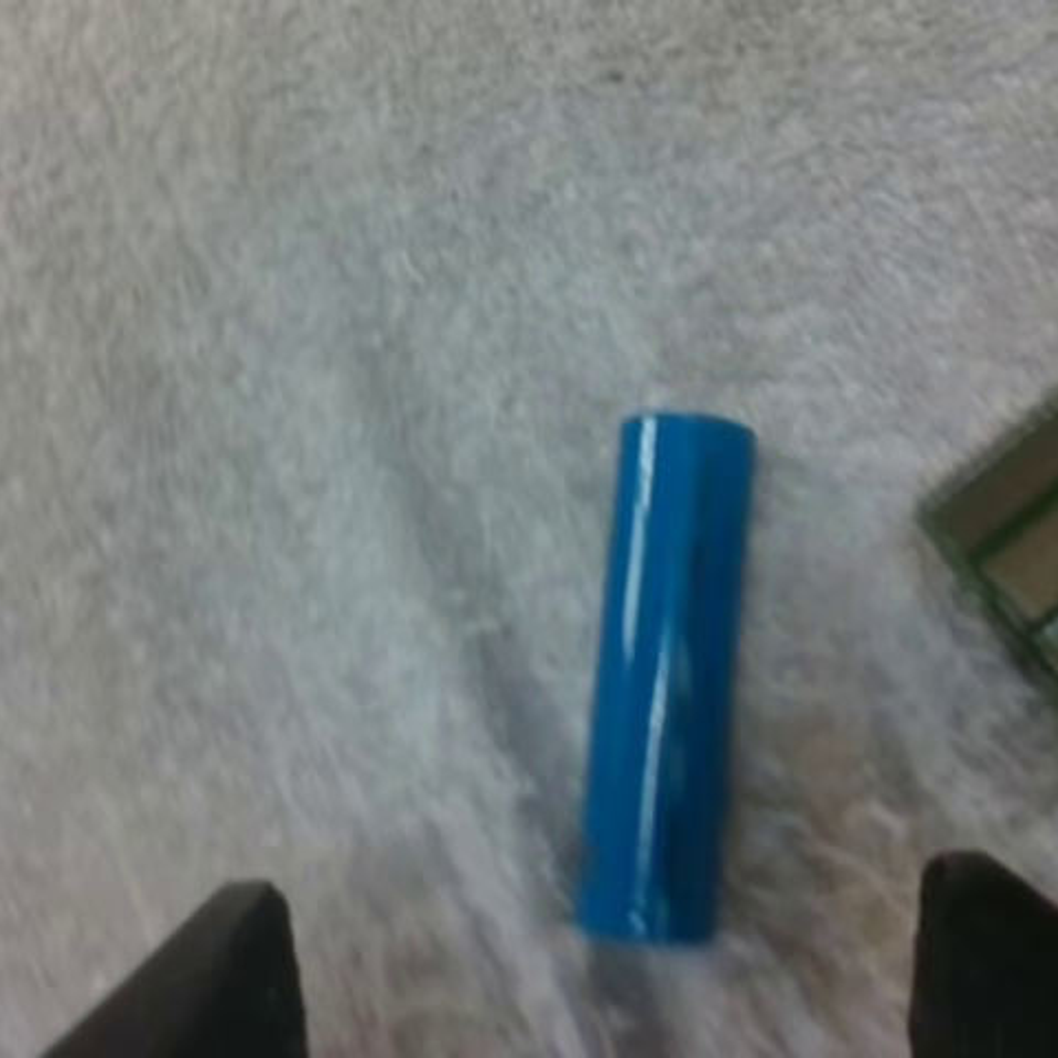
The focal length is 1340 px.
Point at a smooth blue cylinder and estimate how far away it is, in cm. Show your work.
Location: (657, 765)
Edge pixels: (644, 943), (688, 416)
Apparent size = √((688 - 644)² + (943 - 416)²) = 529 px
Real size ≈ 6.5 cm
Depth = focal length · real size / apparent size = 1340 · 6.5 / 529 = 16.5 cm
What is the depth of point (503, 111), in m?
0.204
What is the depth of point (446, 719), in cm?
18.9
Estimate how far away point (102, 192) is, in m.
0.228
